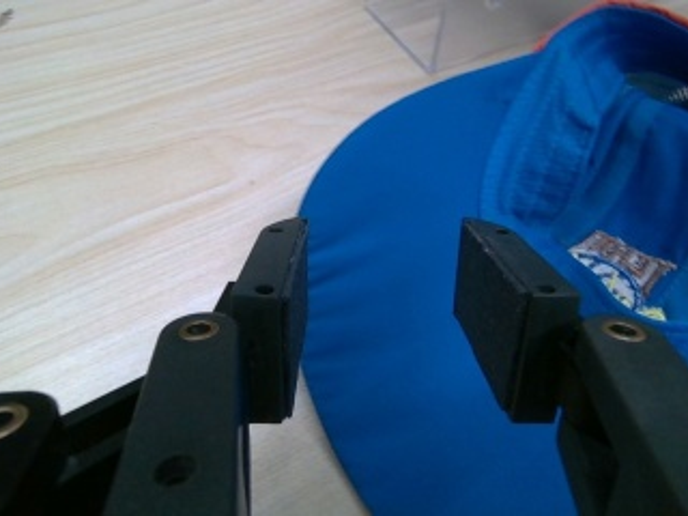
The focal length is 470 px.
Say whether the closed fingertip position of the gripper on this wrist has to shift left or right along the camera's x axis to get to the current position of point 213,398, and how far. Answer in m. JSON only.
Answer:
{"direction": "left", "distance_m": 0.029}

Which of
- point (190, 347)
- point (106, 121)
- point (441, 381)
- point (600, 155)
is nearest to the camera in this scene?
point (190, 347)

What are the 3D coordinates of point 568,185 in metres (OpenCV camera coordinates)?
(0.075, -0.024, 0.154)

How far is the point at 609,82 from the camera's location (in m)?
0.167

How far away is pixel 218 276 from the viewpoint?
0.534ft

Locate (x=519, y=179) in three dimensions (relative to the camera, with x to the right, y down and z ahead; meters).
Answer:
(0.059, -0.026, 0.156)

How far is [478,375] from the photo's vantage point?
139 mm

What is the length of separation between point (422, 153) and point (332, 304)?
0.055 meters

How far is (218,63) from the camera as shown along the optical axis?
8.73 inches

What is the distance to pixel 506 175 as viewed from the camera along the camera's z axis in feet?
0.512

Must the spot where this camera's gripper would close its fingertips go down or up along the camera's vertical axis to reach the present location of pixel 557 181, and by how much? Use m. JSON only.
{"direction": "up", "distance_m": 0.027}

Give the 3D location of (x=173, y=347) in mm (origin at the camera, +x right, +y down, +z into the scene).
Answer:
(-26, 13, 70)

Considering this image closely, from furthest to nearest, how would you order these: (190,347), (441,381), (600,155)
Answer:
(600,155), (441,381), (190,347)

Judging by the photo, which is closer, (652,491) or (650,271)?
(652,491)

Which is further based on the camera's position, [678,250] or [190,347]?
[678,250]

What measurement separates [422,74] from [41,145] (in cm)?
16.9

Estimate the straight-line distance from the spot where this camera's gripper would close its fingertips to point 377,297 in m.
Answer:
0.033

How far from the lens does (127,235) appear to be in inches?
6.70

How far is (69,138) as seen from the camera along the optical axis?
0.635 ft

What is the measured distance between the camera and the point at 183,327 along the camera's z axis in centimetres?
7.5

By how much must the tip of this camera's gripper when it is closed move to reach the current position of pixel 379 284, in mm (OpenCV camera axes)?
(-1, 6, 32)

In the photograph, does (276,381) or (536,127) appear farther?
(536,127)

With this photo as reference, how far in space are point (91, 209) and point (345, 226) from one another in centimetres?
10.1

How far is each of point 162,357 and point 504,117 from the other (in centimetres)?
13.6

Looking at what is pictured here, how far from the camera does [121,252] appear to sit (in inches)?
6.54

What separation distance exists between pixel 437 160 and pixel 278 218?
0.063m

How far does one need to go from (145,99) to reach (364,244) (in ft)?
0.432
